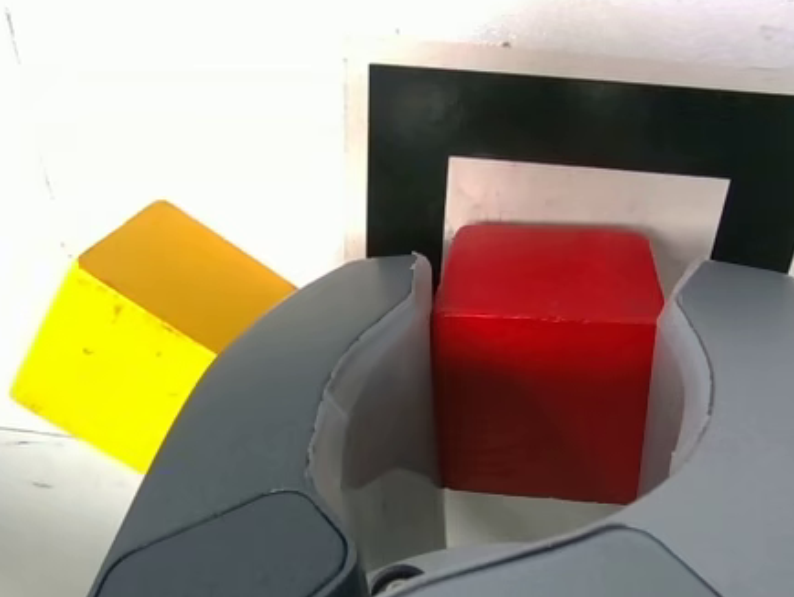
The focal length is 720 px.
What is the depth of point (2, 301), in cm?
18.9
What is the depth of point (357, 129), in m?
0.157
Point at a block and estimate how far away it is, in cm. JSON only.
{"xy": [163, 292], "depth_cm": 14.5}
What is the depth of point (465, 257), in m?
0.140
